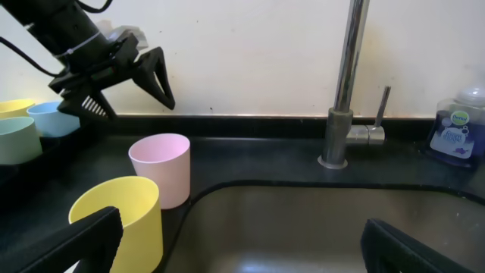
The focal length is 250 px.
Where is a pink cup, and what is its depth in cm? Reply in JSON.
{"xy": [159, 154], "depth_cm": 35.2}
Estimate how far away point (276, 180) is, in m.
0.371
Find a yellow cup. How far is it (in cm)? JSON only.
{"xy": [129, 192], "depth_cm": 27.1}
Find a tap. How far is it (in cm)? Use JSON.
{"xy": [342, 133], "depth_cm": 38.3}
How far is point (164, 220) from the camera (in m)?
0.305
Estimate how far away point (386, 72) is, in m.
0.450
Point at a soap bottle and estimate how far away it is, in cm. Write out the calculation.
Location: (455, 142)
Opposite edges: (454, 98), (454, 164)
Apparent span = 164 - 98 = 66 px
True span ≈ 10.8 cm
Distance from the camera = focal length * true span / apparent span = 250 * 10.8 / 66 = 40.9 cm
